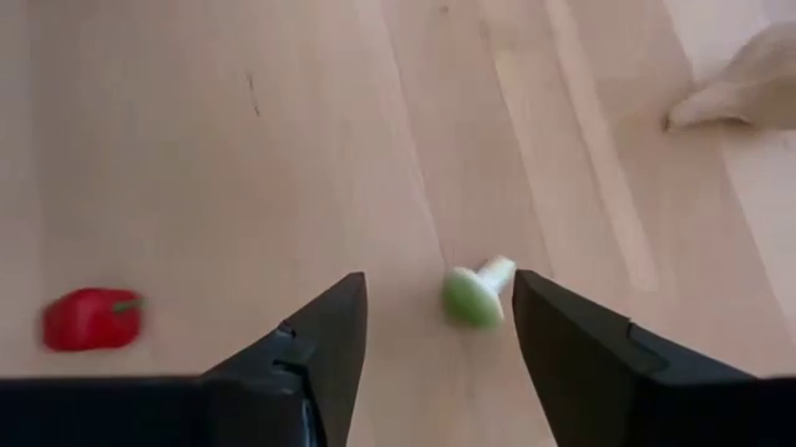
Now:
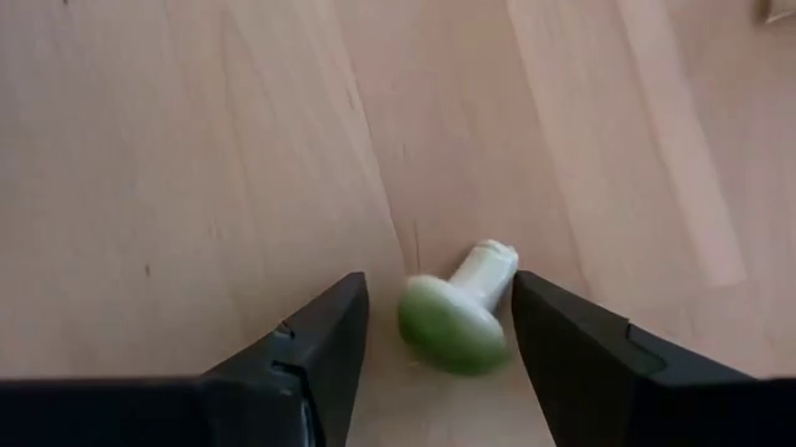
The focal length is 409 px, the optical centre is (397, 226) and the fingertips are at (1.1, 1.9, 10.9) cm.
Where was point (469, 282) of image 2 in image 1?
[487, 274]
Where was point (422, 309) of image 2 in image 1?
[455, 287]
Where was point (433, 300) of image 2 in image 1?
[464, 282]
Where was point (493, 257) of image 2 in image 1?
[498, 261]
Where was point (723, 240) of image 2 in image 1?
[643, 260]
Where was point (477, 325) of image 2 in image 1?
[490, 300]
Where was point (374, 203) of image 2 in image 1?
[426, 228]
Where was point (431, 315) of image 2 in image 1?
[462, 291]
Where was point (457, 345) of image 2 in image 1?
[475, 309]
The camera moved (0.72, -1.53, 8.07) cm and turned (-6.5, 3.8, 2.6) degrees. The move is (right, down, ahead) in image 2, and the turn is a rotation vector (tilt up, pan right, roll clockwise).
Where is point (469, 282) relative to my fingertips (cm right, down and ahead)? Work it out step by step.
Match in image 1: (487, 274)
Lens distortion: small
Without the rotation = (487, 274) rotated by (6.5, -3.8, -2.6) degrees = (459, 224)
Parallax in y = 224 − 282 = -58 px
Pixels from centre = 224 − 226 = -2 px
Depth = (focal length × move down − pixels from centre × move ahead) ÷ parallax = (409 × (-1.53) − (-2) × 8.07) ÷ (-58) = (-625.77 − (-16.14)) ÷ (-58) = -609.63 ÷ (-58) = 10.5 cm
Right of the camera = (x − centre x) × depth ÷ focal length = (469 − 397) × 10.5 ÷ 409 = 1.8 cm
Down from the camera = (y − centre y) × depth ÷ focal length = (282 − 226) × 10.5 ÷ 409 = 1.4 cm
Offset = (right, down, depth) − fingertips = (1.8, 1.4, 10.5) − (1.1, 1.9, 10.9) = (0.7, -0.5, -0.4) cm
Is that point where the fingertips would close? yes
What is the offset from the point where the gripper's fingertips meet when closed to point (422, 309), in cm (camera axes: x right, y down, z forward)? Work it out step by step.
Match in image 1: (455, 287)
Lens distortion: small
Without the rotation = (455, 287) rotated by (6.5, -3.8, -2.6) degrees = (429, 238)
Parallax in y = 238 − 309 = -71 px
Pixels from centre = 238 − 226 = 12 px
Depth = (focal length × move down − pixels from centre × move ahead) ÷ parallax = (409 × (-1.53) − 12 × 8.07) ÷ (-71) = (-625.77 − 96.84) ÷ (-71) = -722.61 ÷ (-71) = 10.2 cm
Right of the camera = (x − centre x) × depth ÷ focal length = (422 − 397) × 10.2 ÷ 409 = 0.6 cm
Down from the camera = (y − centre y) × depth ÷ focal length = (309 − 226) × 10.2 ÷ 409 = 2.1 cm
Offset = (right, down, depth) − fingertips = (0.6, 2.1, 10.2) − (1.1, 1.9, 10.9) = (-0.5, 0.2, -0.7) cm
Is that point where the fingertips would close? yes
